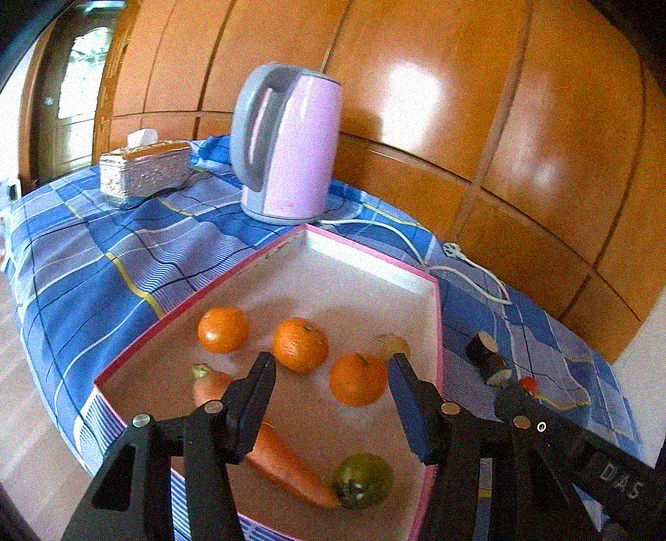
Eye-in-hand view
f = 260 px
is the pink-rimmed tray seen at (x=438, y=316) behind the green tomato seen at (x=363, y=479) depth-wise yes
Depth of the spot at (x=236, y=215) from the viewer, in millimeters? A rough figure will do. The camera is separated from the spot at (x=236, y=215) by 365 millimetres.
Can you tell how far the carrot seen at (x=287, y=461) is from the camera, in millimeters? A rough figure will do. From the viewpoint of this photo, the carrot seen at (x=287, y=461) is 103 millimetres away.
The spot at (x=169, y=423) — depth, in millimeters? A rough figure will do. Seen from the camera, the spot at (x=169, y=423) lies at a depth of 66 millimetres.
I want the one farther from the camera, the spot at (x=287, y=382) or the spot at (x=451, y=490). Of the spot at (x=287, y=382) and the spot at (x=451, y=490), the one with the larger depth is the spot at (x=287, y=382).
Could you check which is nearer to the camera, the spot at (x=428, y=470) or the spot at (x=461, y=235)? Between the spot at (x=428, y=470) and the spot at (x=461, y=235), the lens is nearest to the spot at (x=428, y=470).
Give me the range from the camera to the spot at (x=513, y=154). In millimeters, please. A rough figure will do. The spot at (x=513, y=154) sits 359 millimetres from the camera.
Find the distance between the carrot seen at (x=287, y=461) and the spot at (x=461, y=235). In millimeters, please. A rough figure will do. The real-world distance between the carrot seen at (x=287, y=461) and the spot at (x=461, y=235) is approximately 524 millimetres.
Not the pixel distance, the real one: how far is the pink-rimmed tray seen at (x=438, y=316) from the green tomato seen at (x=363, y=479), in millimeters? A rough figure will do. As the crow flies, the pink-rimmed tray seen at (x=438, y=316) to the green tomato seen at (x=363, y=479) is 180 millimetres.
